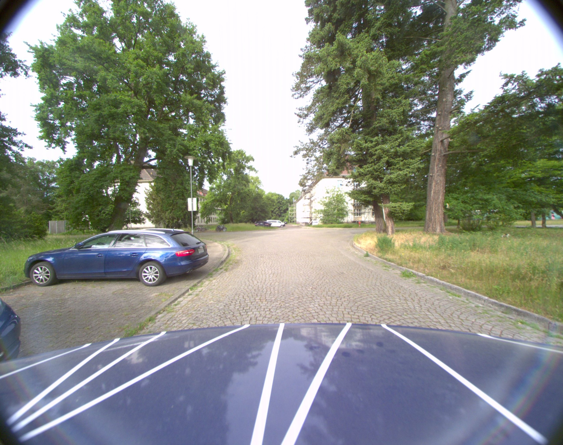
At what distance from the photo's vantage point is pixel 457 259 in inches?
262

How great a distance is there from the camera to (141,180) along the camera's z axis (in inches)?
702

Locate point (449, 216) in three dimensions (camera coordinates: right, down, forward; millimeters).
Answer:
(9927, -482, 11795)

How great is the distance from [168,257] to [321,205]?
3988 centimetres

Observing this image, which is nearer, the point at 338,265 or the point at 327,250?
the point at 338,265

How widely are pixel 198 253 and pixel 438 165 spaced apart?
45.9 ft

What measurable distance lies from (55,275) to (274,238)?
1439 centimetres

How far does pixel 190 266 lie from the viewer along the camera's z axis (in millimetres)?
5328

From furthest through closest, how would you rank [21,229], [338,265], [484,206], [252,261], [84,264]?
[21,229]
[484,206]
[252,261]
[338,265]
[84,264]

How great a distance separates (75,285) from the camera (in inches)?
197

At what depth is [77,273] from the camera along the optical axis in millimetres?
4934

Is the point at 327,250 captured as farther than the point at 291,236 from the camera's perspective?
No

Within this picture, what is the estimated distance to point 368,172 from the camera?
12.0 meters

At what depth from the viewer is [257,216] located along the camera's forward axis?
6796cm

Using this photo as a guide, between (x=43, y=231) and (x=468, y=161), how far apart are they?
3754cm

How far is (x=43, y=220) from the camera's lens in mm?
19183

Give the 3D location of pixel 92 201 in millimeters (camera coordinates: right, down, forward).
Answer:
(-16180, -2013, 16839)

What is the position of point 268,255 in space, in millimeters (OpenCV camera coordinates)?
(-723, 1547, 9951)

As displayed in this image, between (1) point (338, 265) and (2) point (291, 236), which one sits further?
(2) point (291, 236)

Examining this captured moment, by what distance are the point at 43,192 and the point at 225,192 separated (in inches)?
2219

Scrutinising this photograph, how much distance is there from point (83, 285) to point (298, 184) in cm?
1572

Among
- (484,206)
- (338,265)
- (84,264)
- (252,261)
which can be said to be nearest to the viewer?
(84,264)

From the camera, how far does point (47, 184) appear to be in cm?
6222
